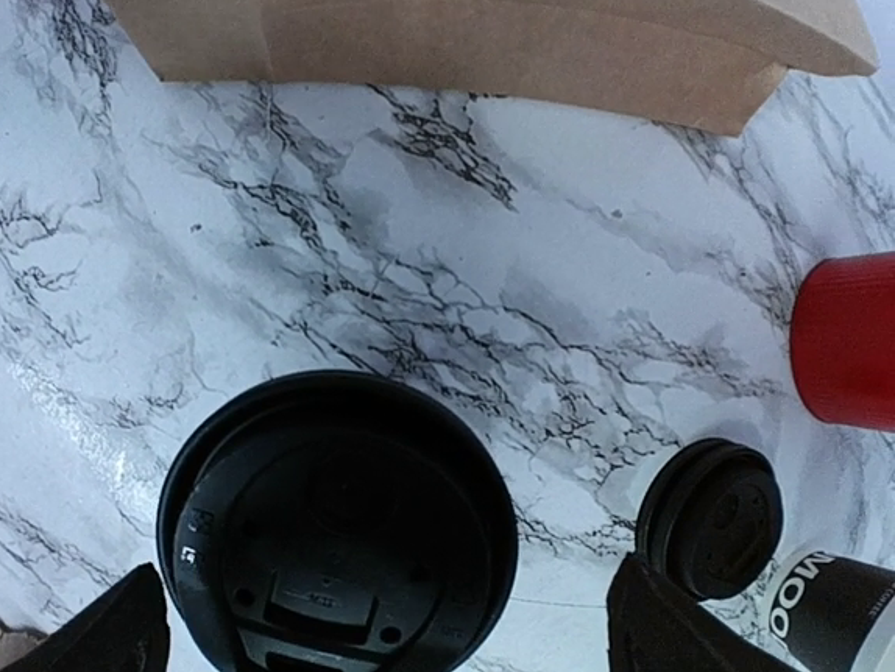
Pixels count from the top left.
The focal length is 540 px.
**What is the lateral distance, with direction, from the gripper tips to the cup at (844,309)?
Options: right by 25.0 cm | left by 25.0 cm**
right by 25.0 cm

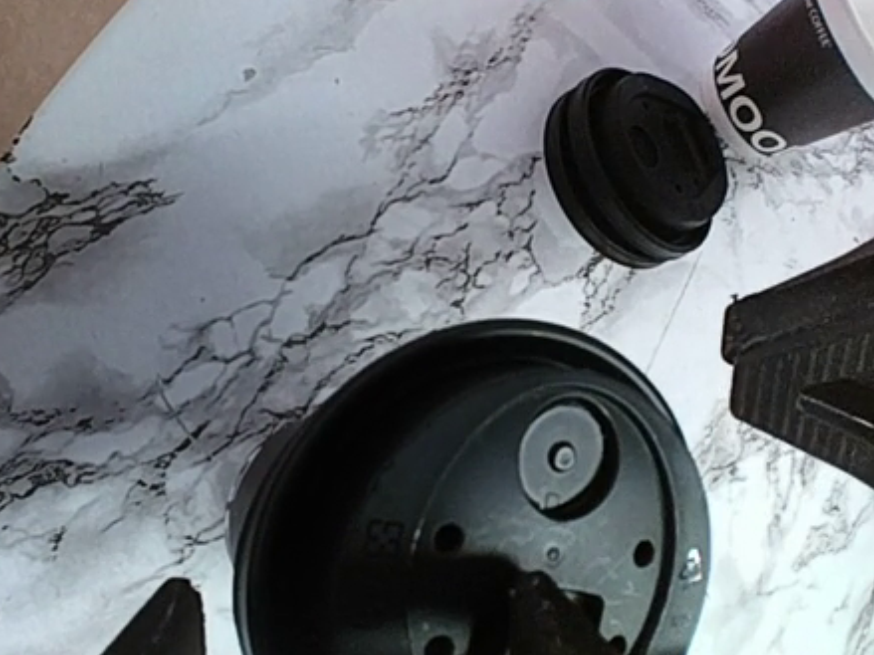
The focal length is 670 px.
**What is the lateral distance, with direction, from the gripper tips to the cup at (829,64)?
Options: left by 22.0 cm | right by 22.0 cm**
right by 22.0 cm

